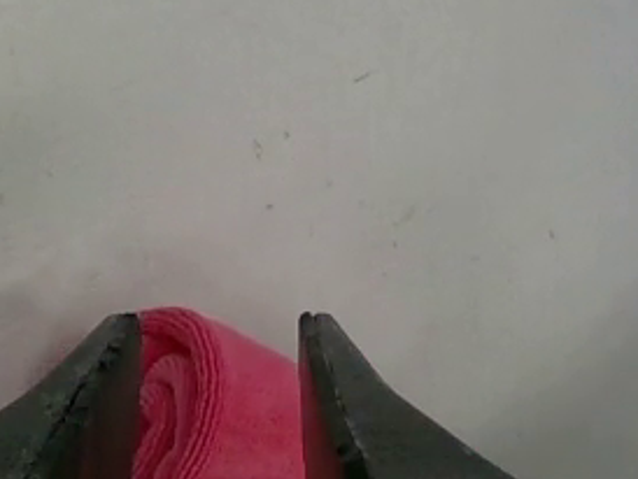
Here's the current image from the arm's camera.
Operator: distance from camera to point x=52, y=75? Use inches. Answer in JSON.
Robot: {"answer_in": 10.2}
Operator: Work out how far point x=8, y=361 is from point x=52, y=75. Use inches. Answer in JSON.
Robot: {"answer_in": 3.3}
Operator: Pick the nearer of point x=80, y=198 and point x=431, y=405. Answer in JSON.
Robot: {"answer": "point x=80, y=198"}
